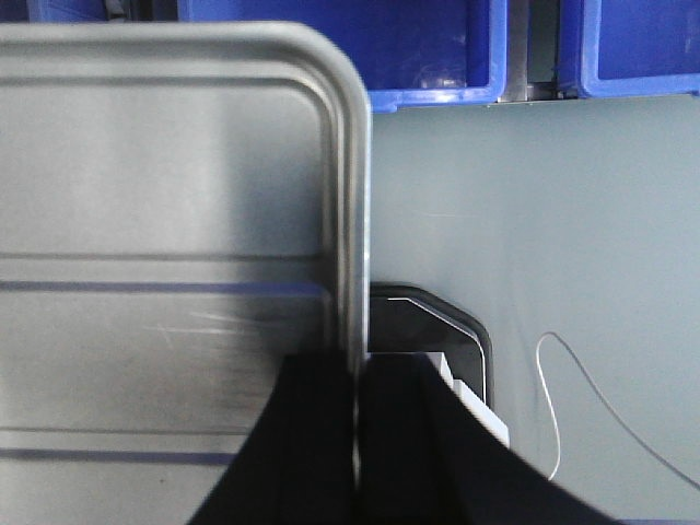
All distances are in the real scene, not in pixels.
Between the point at (x=491, y=65) and the point at (x=408, y=133), the distance is 59.2 centimetres.
The point at (x=417, y=389) has a depth from the camera of 10.3 centimetres.
The camera sees the point at (x=502, y=359) at a depth of 124.3 centimetres.
